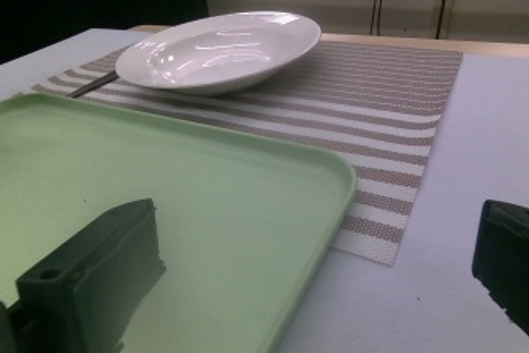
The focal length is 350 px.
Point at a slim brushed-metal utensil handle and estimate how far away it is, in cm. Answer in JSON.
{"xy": [105, 76], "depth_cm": 40.6}
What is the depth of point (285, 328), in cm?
15.0
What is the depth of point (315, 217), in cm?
19.5
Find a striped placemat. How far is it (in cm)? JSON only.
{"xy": [353, 102], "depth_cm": 29.3}
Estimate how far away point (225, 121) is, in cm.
29.2
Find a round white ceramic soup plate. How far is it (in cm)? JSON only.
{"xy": [214, 54], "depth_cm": 40.5}
